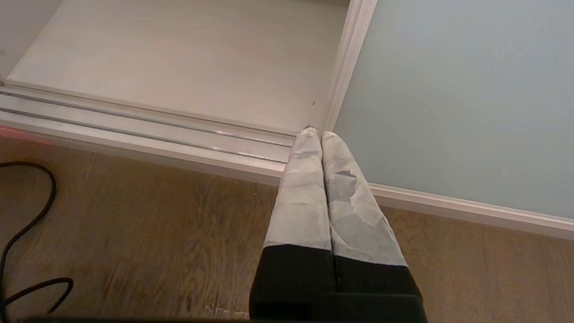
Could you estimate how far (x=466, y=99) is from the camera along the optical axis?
0.386m

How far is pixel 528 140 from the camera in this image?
441 millimetres

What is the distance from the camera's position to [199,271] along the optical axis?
0.641 m

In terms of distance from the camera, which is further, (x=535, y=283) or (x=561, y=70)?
(x=535, y=283)

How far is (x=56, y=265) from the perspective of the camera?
2.061 ft

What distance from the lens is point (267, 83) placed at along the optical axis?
74.2 cm

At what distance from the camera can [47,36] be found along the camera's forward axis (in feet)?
2.495

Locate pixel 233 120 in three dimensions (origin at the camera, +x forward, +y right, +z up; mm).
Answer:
(699, -119, 91)

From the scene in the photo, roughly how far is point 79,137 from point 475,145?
0.765 meters

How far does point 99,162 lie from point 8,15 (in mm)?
369

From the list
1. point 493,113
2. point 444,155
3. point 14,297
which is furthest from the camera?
point 14,297

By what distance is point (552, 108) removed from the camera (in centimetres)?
38.1

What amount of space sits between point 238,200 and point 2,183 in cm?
51.2

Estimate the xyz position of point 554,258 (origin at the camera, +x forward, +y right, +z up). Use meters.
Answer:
(0.698, 0.594, -0.216)

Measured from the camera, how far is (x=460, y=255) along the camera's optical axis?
686 mm

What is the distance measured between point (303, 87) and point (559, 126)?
1.575 feet

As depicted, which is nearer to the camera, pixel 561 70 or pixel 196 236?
pixel 561 70
